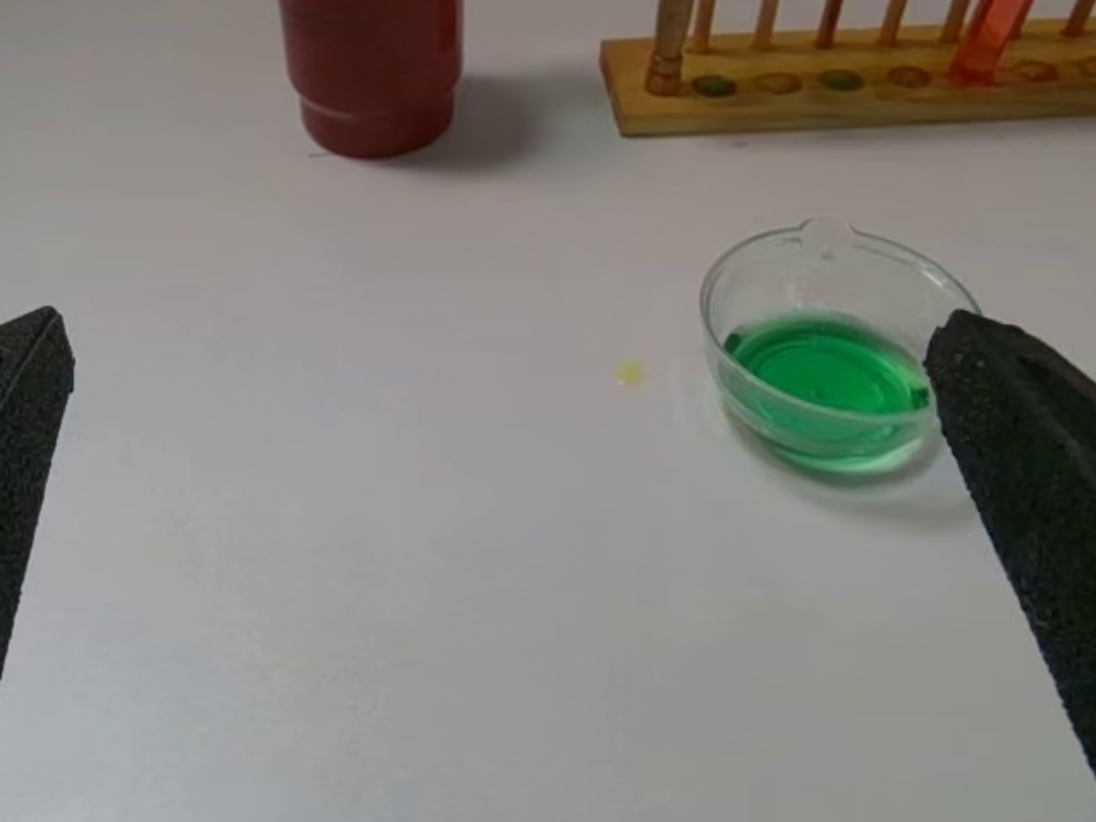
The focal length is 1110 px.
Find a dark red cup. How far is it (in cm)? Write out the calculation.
Pixel: (371, 14)
Edge pixels: (282, 22), (460, 22)
Apparent size = 460 - 282 = 178 px
Real size ≈ 7.3 cm
Distance from the camera = focal length * real size / apparent size = 1110 * 7.3 / 178 = 45.5 cm
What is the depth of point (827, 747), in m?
0.295
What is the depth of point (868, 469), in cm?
35.9
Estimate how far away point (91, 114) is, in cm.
51.7
